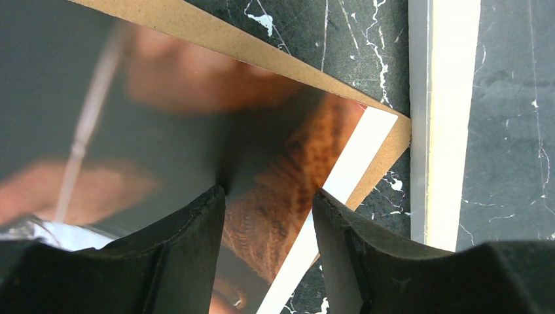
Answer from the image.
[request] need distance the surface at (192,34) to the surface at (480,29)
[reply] 11.5 centimetres
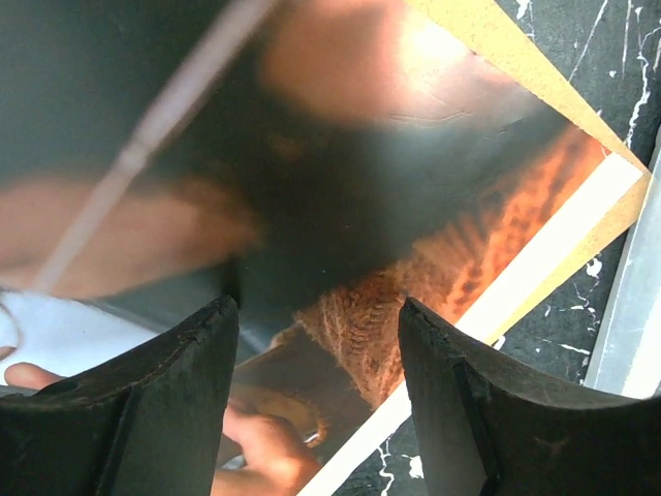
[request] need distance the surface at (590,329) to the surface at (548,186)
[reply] 8.1 centimetres
